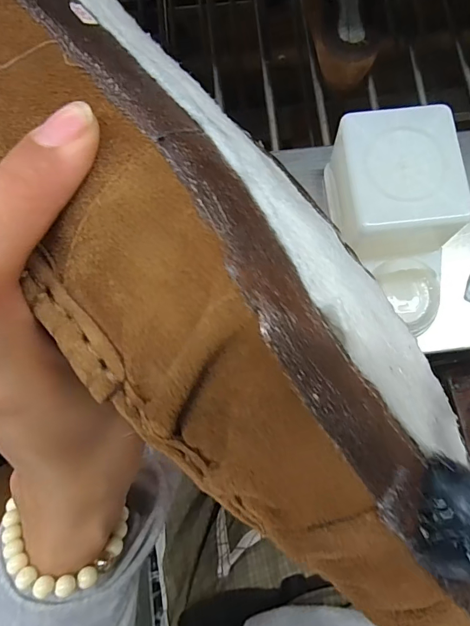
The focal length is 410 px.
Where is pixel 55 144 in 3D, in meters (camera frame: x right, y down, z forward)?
(-0.039, -0.038, 0.092)

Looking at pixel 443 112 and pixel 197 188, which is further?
pixel 443 112

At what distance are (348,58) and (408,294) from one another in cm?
28.3

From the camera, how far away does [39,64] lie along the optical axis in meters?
0.101

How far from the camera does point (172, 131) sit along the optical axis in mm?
105

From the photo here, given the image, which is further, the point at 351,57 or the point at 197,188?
the point at 351,57

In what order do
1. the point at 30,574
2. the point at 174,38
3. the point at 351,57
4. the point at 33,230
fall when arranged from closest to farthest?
the point at 33,230
the point at 30,574
the point at 351,57
the point at 174,38

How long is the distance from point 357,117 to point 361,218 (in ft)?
0.289

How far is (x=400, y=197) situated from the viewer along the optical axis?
12.00 inches

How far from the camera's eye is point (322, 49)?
447mm

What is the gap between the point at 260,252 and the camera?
0.092 metres

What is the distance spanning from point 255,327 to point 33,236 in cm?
5.3

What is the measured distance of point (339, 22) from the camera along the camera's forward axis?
1.441 feet

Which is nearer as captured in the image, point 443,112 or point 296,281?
point 296,281

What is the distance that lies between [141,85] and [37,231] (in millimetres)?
51

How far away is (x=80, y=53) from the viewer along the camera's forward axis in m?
0.104

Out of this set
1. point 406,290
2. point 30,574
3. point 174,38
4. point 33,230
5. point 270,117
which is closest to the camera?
point 33,230

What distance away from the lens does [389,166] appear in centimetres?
31.2

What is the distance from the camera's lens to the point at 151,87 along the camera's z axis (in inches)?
4.42

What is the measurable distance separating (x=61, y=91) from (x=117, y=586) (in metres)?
0.203

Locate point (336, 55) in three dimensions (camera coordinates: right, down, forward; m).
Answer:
(0.118, -0.298, 0.437)

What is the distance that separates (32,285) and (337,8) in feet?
1.679

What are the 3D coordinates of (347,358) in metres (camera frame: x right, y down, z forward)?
(0.027, 0.010, 0.093)
